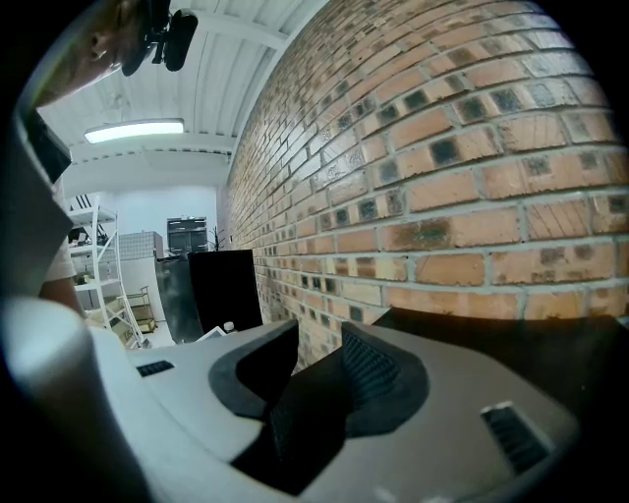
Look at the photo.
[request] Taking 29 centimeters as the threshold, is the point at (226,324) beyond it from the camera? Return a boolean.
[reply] True
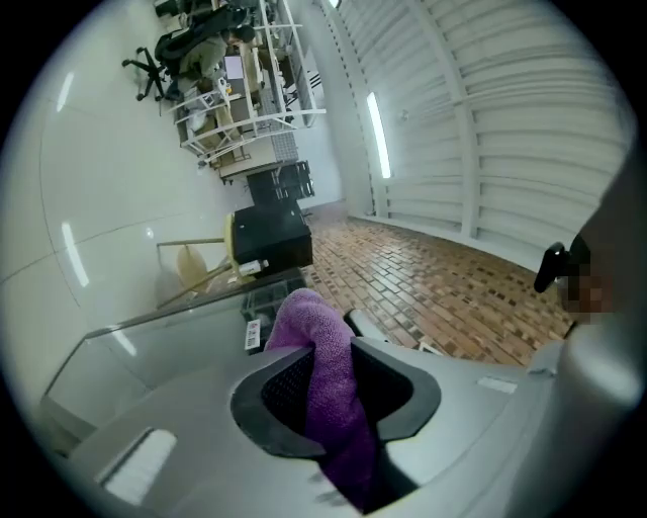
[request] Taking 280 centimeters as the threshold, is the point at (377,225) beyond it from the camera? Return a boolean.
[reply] False
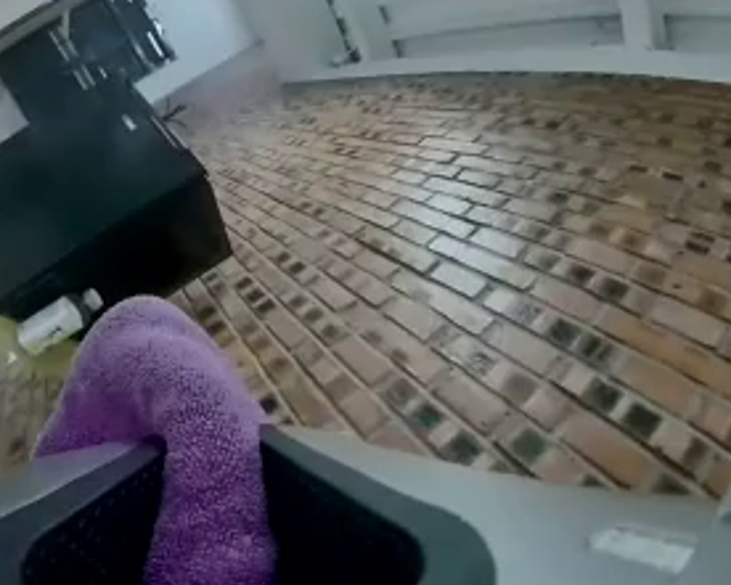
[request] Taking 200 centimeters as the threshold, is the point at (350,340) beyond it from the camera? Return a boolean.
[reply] False
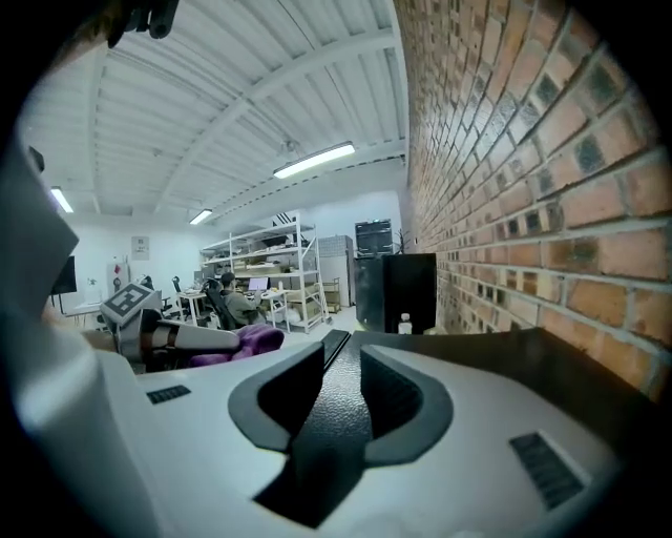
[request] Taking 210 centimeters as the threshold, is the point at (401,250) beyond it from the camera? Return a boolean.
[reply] True
